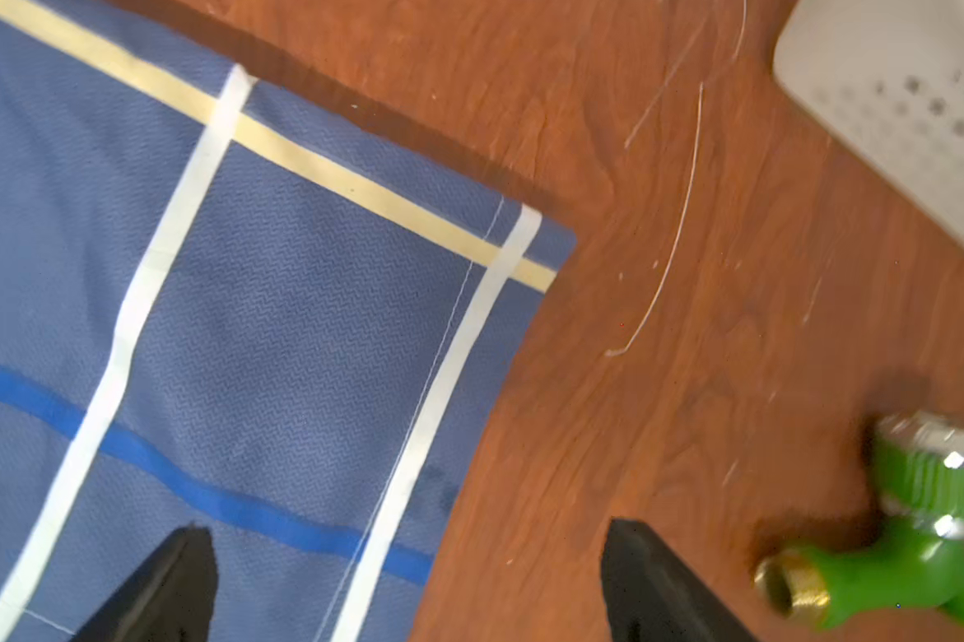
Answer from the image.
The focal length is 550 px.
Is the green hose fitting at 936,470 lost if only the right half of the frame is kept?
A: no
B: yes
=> A: no
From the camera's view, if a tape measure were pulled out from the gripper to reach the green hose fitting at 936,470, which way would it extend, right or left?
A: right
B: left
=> A: right
